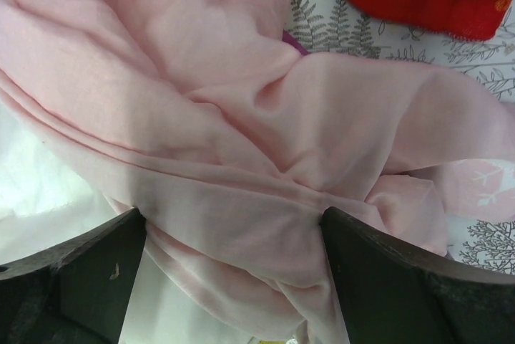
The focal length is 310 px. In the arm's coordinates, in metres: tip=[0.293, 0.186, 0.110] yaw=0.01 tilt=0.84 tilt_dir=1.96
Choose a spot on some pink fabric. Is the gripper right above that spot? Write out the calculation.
Pink fabric: pixel (231, 134)
Going straight down, the gripper lands at: (233, 213)
Offset right in the picture ≈ 0.005 m
Offset up in the picture ≈ 0.038 m
Picture right, in the arm's axes = (cos(yaw), sin(yaw)) = (cos(0.01), sin(0.01)) = (1.000, 0.010)
Picture up, in the arm's axes = (-sin(yaw), cos(yaw)) = (-0.010, 1.000)
Move = offset right · picture right + offset up · picture up = 0.005 · (1.000, 0.010) + 0.038 · (-0.010, 1.000) = (0.005, 0.038) m
New position = tip + move = (0.293, 0.186) + (0.005, 0.038) = (0.298, 0.224) m
Distance to move = √(0.005² + 0.038²) = 0.038 m
Lined up (within 0.02 m)? 0.038 ≥ 0.02, so no
